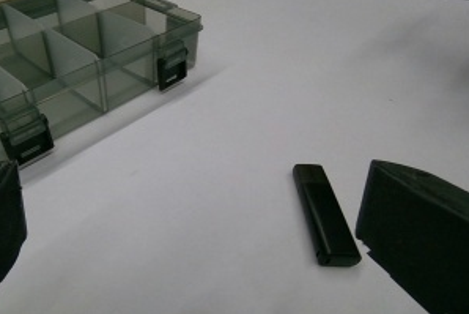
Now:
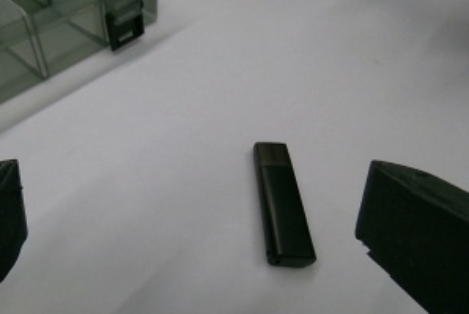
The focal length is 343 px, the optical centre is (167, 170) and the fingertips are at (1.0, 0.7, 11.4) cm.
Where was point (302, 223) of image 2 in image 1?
[344, 227]
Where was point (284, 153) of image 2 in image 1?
[320, 173]
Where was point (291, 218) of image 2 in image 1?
[334, 224]
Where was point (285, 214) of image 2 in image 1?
[328, 221]
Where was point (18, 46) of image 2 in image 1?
[84, 86]
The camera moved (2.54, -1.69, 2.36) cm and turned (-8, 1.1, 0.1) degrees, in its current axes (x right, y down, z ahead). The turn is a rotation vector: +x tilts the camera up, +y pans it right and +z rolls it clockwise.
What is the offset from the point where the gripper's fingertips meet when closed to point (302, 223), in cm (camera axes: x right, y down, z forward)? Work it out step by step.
In image 1: (344, 227)
Lens distortion: small
With the camera's turn undone = (344, 227) rotated by (8, -1.1, -0.1) degrees = (334, 178)
Parallax in y = 178 - 223 = -45 px
Pixels from centre = 178 - 170 = 8 px
Depth = (focal length · move down - pixels from centre · move ahead) / parallax = (343 · (-1.69) - 8 · 2.36) / (-45) = (-579.67 - 18.88) / (-45) = -598.55 / (-45) = 13.3 cm
Right of the camera = (x - centre x) · depth / focal length = (302 - 167) · 13.3 / 343 = 5.2 cm
Down from the camera = (y - centre y) · depth / focal length = (223 - 170) · 13.3 / 343 = 2.1 cm
From the fingertips = (right, down, depth) - fingertips = (5.2, 2.1, 13.3) - (1.0, 0.7, 11.4) = (4.2, 1.4, 1.9) cm
Between the fingers? no
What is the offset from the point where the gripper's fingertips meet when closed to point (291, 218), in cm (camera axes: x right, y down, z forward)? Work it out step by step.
In image 1: (334, 224)
Lens distortion: small
With the camera's turn undone = (334, 224) rotated by (8, -1.1, -0.1) degrees = (324, 175)
Parallax in y = 175 - 218 = -43 px
Pixels from centre = 175 - 170 = 5 px
Depth = (focal length · move down - pixels from centre · move ahead) / parallax = (343 · (-1.69) - 5 · 2.36) / (-43) = (-579.67 - 11.8) / (-43) = -591.47 / (-43) = 13.8 cm
Right of the camera = (x - centre x) · depth / focal length = (291 - 167) · 13.8 / 343 = 5.0 cm
Down from the camera = (y - centre y) · depth / focal length = (218 - 170) · 13.8 / 343 = 1.9 cm
From the fingertips = (right, down, depth) - fingertips = (5.0, 1.9, 13.8) - (1.0, 0.7, 11.4) = (4.0, 1.2, 2.4) cm
Between the fingers? no
